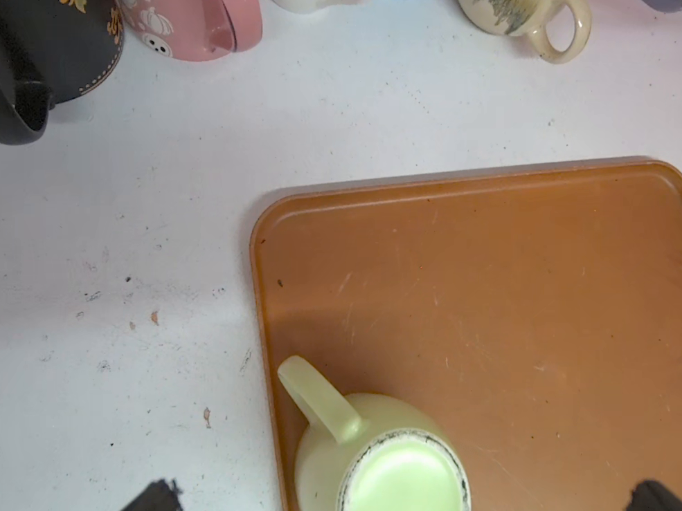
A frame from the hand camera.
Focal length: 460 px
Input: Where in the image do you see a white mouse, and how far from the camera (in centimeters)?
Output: Not in this picture
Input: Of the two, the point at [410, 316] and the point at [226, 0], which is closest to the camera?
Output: The point at [226, 0]
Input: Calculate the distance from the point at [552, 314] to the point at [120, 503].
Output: 29.5 centimeters
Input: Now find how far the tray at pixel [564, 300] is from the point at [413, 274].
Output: 12.2 centimeters
